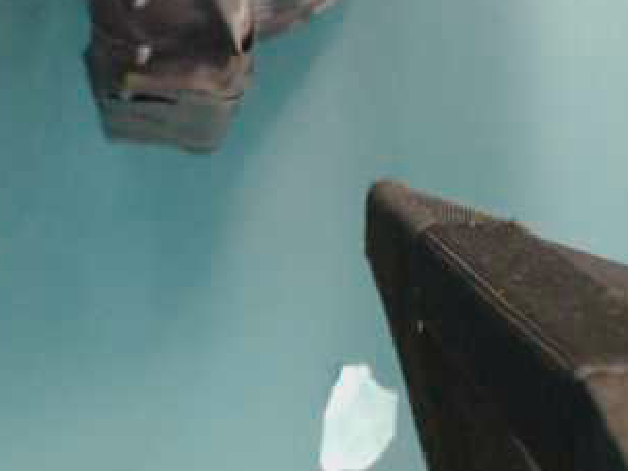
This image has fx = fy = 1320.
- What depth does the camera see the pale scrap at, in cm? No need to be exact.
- 22 centimeters
